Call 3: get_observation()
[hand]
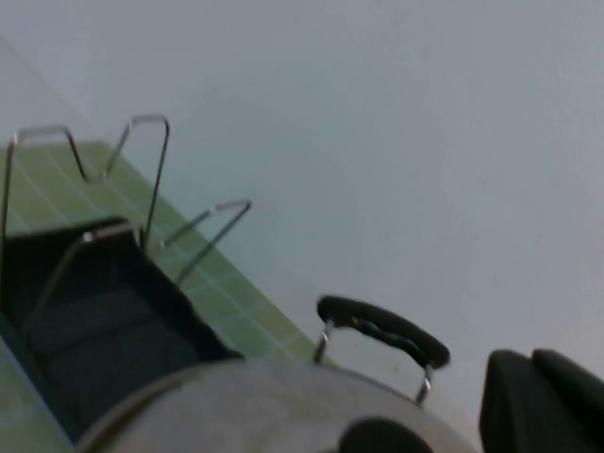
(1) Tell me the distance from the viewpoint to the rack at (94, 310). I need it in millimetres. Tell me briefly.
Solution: It's roughly 503 millimetres from the lens.
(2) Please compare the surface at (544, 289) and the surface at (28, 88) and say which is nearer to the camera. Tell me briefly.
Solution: Closer: the surface at (544, 289)
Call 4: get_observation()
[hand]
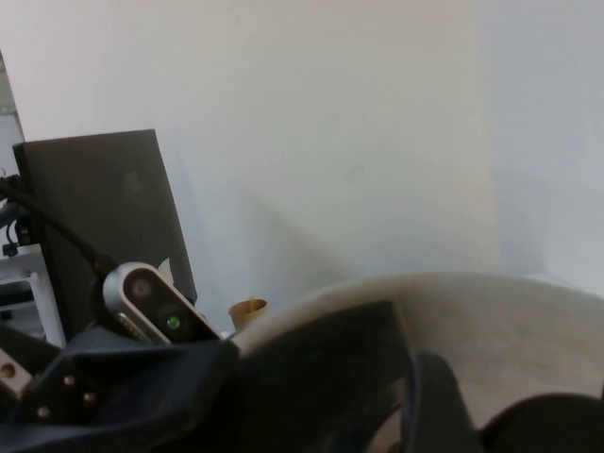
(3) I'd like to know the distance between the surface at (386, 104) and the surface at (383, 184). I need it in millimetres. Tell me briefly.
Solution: 172 millimetres
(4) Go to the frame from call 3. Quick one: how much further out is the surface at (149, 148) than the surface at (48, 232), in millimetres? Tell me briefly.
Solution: Roughly 153 millimetres.
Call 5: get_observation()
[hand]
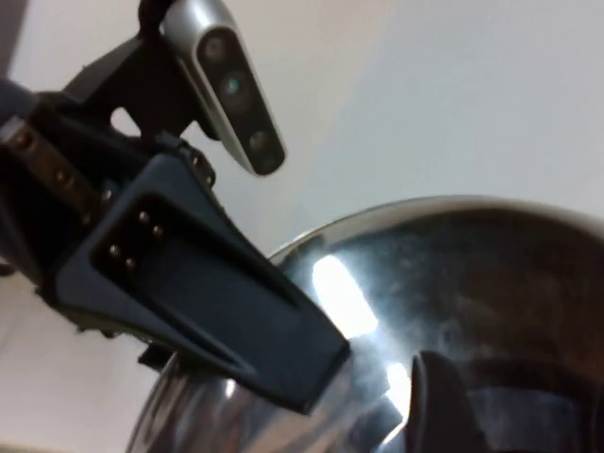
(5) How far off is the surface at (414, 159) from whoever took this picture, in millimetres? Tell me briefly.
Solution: Somewhere near 1025 millimetres.
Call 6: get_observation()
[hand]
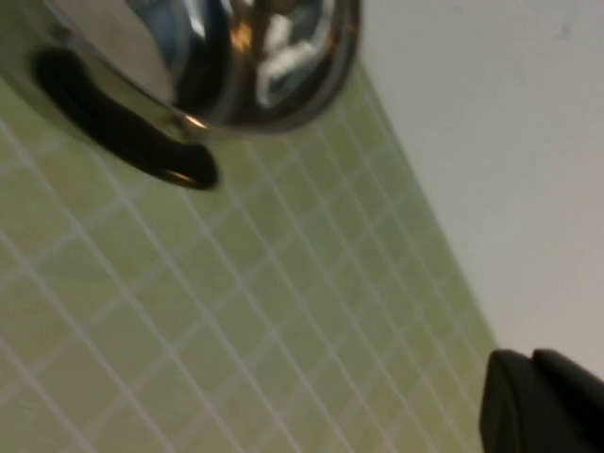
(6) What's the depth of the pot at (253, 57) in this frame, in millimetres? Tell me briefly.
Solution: Depth: 427 millimetres.
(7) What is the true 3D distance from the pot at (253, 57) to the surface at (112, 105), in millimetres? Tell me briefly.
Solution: Approximately 209 millimetres.
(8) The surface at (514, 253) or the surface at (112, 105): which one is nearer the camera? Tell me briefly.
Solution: The nearer one is the surface at (112, 105).
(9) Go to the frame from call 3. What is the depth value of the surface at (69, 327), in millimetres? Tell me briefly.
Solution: That's 478 millimetres.
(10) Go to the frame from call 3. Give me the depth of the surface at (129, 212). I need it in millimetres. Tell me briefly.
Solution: Somewhere near 633 millimetres.
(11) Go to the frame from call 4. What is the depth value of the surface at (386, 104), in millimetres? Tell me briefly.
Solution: I'd estimate 1237 millimetres.
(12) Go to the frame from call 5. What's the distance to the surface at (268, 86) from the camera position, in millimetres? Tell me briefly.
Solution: Roughly 1280 millimetres from the viewpoint.
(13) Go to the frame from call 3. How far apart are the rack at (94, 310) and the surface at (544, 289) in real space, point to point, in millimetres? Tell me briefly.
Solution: That's roughly 365 millimetres.
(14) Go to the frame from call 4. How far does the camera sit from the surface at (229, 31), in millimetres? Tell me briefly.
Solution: I'd say 1196 millimetres.
